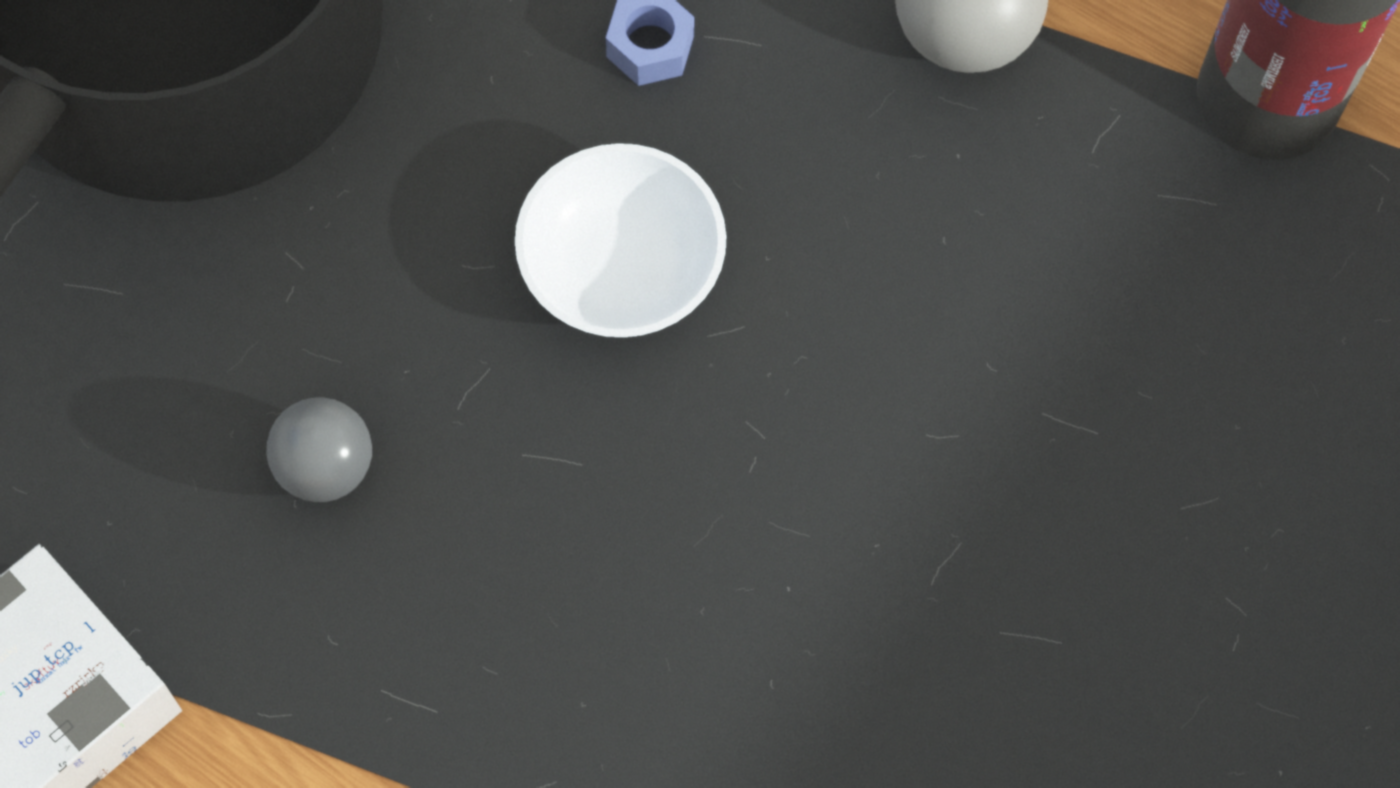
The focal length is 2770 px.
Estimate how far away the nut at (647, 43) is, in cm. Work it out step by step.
Actual size ≈ 3.4 cm
Opposite edges: (606, 43), (691, 43)
Size in pixels = 691 - 606 = 85 px
Distance from the camera = focal length × actual size / size in pixels = 2770 × 3.4 / 85 = 110.8 cm
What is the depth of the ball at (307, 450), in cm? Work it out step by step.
Actual size ≈ 3.9 cm
Opposite edges: (267, 450), (371, 450)
Size in pixels = 371 - 267 = 104 px
Distance from the camera = focal length × actual size / size in pixels = 2770 × 3.9 / 104 = 103.9 cm
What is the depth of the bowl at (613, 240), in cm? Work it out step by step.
Actual size ≈ 8.2 cm
Opposite edges: (515, 240), (725, 240)
Size in pixels = 725 - 515 = 210 px
Distance from the camera = focal length × actual size / size in pixels = 2770 × 8.2 / 210 = 108.2 cm
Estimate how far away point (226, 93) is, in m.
1.035
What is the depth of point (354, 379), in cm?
108.7
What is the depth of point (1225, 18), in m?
1.077
